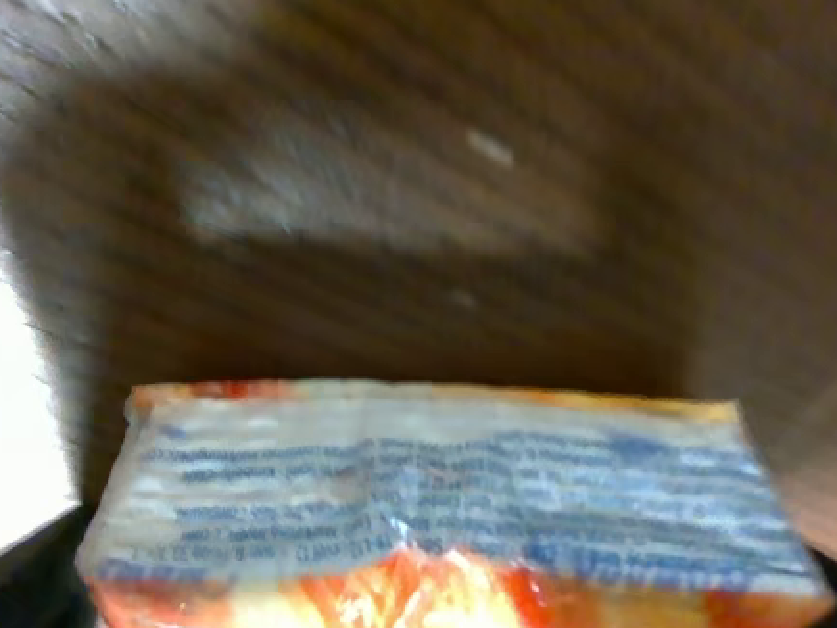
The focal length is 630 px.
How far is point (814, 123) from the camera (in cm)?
6.0
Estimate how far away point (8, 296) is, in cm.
7.0
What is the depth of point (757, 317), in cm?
7.4
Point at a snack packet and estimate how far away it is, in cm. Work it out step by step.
Location: (352, 523)
Opposite edges: (93, 524), (788, 524)
Span in the image = 788 - 93 = 695 px
Physical span ≈ 7.2 cm
Distance from the camera = focal length * physical span / span in the image = 630 * 7.2 / 695 = 6.5 cm
